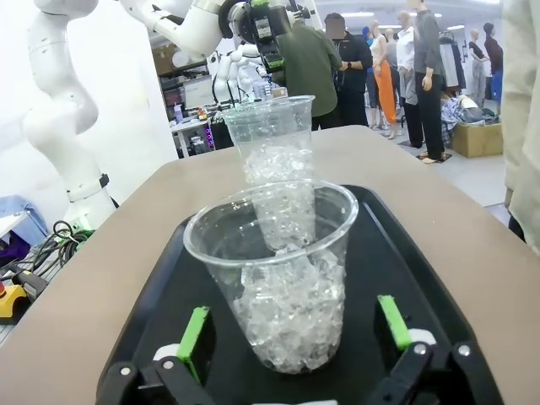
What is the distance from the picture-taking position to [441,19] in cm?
418.8

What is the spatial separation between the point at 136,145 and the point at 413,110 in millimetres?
2832

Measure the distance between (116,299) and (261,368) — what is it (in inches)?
7.25

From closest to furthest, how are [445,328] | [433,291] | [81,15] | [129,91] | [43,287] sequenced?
[445,328] < [433,291] < [43,287] < [81,15] < [129,91]

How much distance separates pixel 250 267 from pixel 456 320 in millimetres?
146

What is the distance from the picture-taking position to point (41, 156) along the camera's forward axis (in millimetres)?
1784

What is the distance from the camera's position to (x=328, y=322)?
0.518 feet

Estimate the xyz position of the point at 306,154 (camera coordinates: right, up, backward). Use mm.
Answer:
(41, 55, -291)

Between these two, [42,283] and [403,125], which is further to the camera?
[403,125]

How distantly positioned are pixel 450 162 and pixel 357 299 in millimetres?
3048

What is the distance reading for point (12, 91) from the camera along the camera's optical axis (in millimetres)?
1542

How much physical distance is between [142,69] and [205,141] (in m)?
1.971

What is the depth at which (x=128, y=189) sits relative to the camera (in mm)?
1829

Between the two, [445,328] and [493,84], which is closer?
[445,328]

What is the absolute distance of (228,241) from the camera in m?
0.185

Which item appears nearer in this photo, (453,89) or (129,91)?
(129,91)

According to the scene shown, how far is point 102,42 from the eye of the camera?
4.709ft

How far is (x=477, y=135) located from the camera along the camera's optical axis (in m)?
2.511

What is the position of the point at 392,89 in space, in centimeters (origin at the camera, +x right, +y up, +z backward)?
(167.0, 159.2, -355.1)

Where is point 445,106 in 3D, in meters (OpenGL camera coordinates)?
(2.023, 1.176, -2.878)

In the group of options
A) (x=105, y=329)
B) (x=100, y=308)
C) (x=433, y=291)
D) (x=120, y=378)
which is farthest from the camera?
(x=100, y=308)

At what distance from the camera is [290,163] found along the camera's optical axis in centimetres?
27.7

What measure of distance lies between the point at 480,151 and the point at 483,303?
324.7 centimetres
